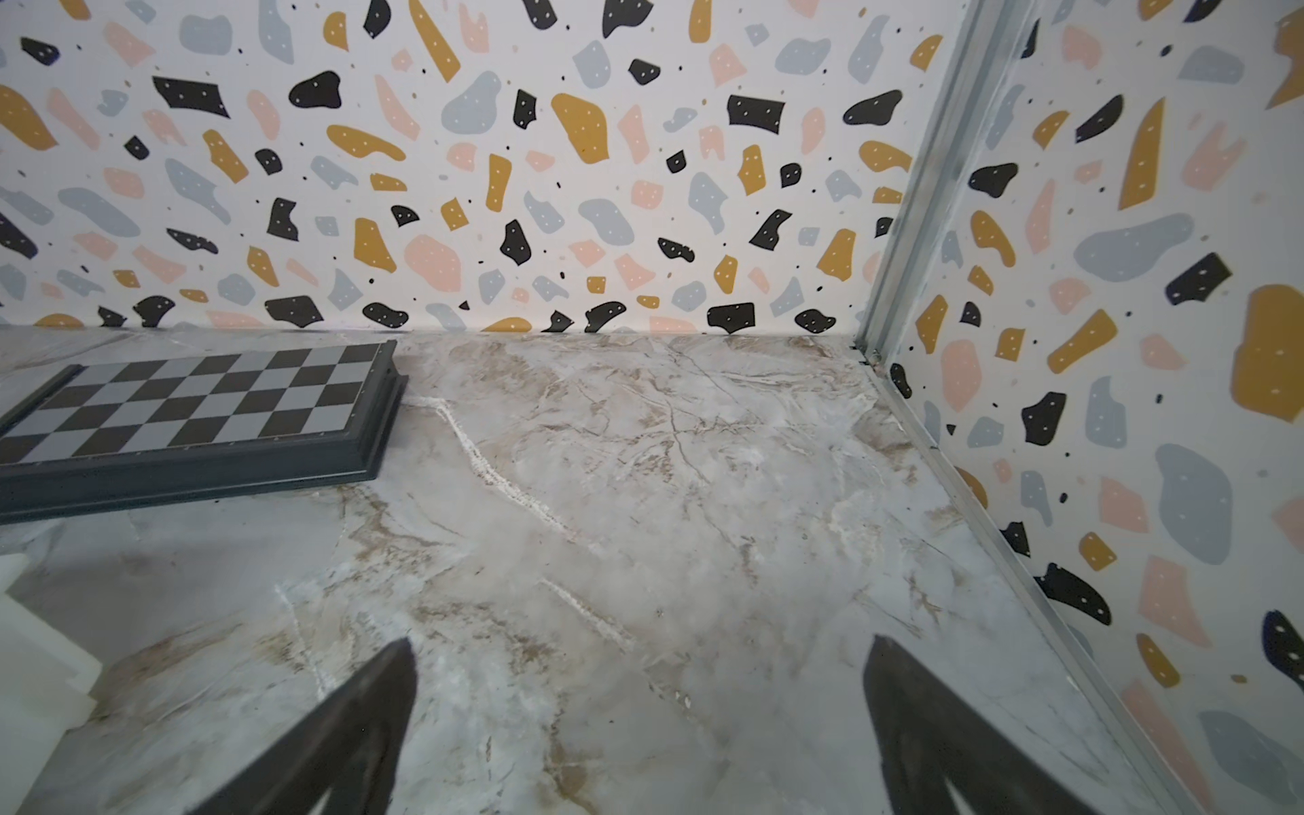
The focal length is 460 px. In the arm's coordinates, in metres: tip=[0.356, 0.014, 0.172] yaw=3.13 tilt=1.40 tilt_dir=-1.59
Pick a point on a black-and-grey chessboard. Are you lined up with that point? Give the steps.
Black-and-grey chessboard: at (129, 434)
Going straight down, the gripper lands: below the image
Gap right in the image ~ -0.344 m
Gap up in the image ~ 0.198 m
Image right, in the arm's axes = (cos(yaw), sin(yaw)) = (cos(3.13), sin(3.13)) = (-1.000, 0.012)
Image up, in the arm's axes = (-sin(yaw), cos(yaw)) = (-0.012, -1.000)
Move = gap right * image right + gap up * image up = -0.344 * (-1.000, 0.012) + 0.198 * (-0.012, -1.000) = (0.342, -0.202) m
Goal = tip + move = (0.356, 0.014) + (0.342, -0.202) = (0.698, -0.188) m
Distance to move = sqrt(0.342**2 + (-0.202)**2) = 0.397 m
Lined up (within 0.02 m)? 0.397 >= 0.02, so no
